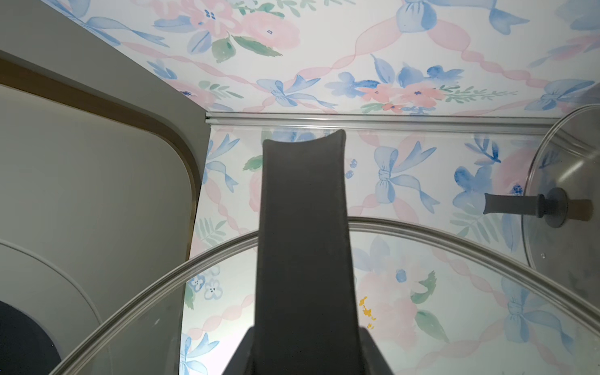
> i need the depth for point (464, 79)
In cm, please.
47.7cm
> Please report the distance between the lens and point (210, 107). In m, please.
0.869m
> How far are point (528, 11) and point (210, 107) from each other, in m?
0.787m
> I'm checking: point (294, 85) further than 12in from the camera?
yes
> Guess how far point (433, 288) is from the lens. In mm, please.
663mm
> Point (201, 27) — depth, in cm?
46.1cm
